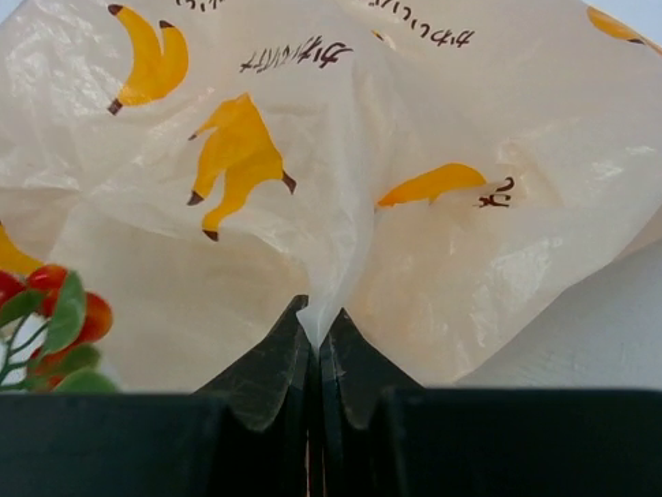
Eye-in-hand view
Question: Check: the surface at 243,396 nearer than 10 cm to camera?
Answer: Yes.

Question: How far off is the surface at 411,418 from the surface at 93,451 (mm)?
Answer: Somewhere around 18 mm.

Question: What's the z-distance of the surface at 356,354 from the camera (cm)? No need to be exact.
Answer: The camera is 10 cm from the surface at 356,354.

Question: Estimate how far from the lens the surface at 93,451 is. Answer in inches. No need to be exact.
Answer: 1 in, roughly.

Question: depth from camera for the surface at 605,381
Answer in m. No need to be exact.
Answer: Close to 0.28 m.

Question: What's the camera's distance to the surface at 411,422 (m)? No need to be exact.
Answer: It's 0.03 m away.

